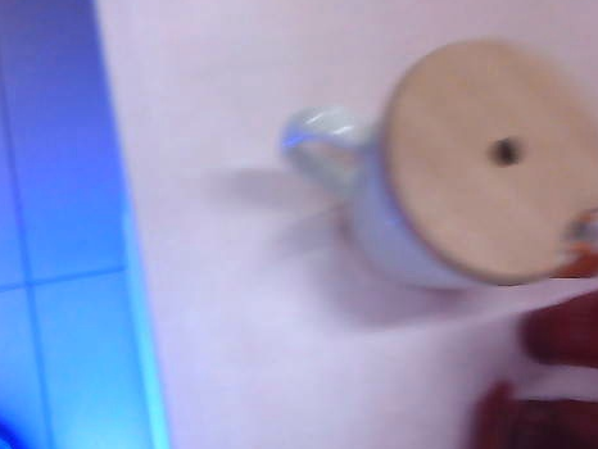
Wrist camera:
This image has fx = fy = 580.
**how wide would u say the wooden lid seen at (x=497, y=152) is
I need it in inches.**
3.6 in

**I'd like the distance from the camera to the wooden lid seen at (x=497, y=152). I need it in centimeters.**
23.6 cm

